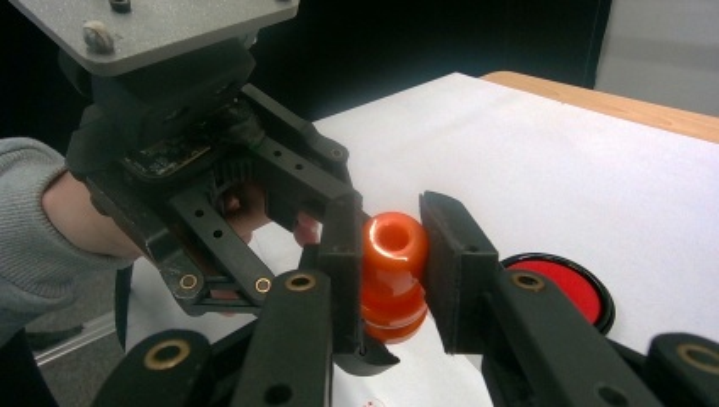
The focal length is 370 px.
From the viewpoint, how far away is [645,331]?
0.198m

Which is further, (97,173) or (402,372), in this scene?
(402,372)

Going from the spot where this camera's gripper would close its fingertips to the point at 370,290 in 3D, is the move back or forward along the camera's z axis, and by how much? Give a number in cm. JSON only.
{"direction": "back", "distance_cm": 2.0}

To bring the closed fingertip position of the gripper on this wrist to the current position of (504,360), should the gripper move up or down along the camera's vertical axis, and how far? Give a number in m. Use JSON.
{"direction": "down", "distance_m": 0.022}

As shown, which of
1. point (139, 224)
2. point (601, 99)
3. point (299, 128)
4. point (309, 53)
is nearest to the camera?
point (139, 224)

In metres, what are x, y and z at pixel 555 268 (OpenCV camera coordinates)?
(0.121, 0.041, 0.227)

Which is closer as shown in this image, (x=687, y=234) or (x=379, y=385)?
(x=379, y=385)

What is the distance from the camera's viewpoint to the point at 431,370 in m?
0.201

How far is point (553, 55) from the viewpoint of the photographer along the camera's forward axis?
1285 millimetres

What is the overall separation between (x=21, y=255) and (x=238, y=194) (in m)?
0.102

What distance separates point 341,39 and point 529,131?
531mm

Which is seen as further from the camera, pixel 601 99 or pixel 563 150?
pixel 601 99

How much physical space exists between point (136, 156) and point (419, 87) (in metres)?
0.491

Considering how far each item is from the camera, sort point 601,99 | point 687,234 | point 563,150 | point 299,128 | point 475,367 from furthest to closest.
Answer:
1. point 601,99
2. point 563,150
3. point 687,234
4. point 475,367
5. point 299,128

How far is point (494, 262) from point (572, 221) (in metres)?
0.244

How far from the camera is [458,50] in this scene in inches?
41.17

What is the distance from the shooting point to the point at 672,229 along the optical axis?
9.94 inches

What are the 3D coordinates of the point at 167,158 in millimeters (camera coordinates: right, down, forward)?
(-65, -15, 125)

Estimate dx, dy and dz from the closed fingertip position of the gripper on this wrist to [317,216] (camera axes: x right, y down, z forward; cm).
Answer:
(-2.5, -0.1, 3.6)

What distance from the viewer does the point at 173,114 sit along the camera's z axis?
111 millimetres

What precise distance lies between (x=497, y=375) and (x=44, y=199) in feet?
0.651

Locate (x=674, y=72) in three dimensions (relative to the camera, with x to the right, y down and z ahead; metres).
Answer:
(1.093, -0.455, 1.270)

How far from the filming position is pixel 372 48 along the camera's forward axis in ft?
2.798

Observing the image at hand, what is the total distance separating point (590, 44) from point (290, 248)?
149.2 cm

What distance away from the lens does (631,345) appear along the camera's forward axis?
0.633ft

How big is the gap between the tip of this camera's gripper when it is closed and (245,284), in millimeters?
48

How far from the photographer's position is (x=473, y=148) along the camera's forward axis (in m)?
0.388
